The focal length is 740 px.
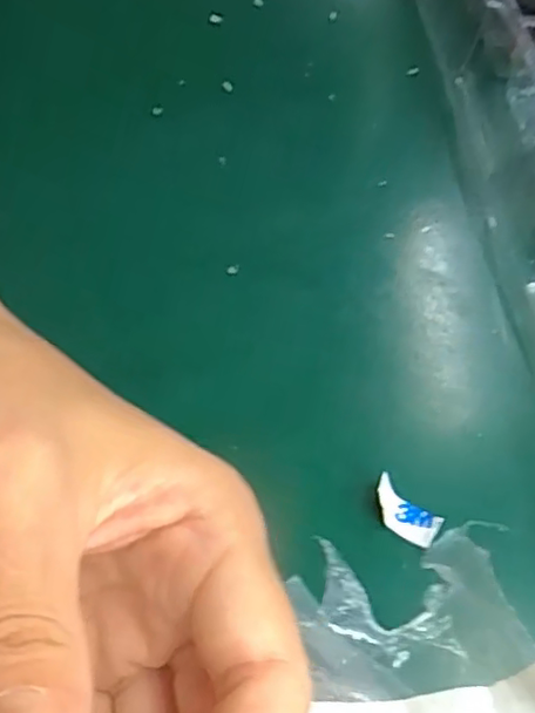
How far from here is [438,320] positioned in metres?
0.270

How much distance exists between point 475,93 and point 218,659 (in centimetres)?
27.1

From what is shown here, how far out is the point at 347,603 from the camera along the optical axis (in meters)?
0.172

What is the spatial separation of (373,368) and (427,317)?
0.028m

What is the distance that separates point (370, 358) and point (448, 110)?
124mm

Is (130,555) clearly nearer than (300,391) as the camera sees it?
Yes

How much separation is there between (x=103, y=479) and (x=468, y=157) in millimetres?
222

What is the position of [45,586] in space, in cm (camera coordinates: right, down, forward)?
(-3.6, 3.8, 11.6)

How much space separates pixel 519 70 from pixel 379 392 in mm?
167

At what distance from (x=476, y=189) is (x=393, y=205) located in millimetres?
31

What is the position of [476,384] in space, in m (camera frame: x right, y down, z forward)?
(0.072, 0.011, 0.258)

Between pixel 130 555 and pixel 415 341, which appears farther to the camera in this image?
pixel 415 341

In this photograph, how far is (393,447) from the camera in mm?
243

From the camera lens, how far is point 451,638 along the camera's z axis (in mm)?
168

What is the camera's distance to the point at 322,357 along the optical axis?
267 millimetres

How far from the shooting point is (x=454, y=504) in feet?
0.783

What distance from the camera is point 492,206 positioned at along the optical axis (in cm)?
29.4

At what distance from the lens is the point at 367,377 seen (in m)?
0.260

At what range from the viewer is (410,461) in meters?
0.241

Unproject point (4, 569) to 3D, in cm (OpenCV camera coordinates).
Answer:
(-4.2, 3.4, 11.4)
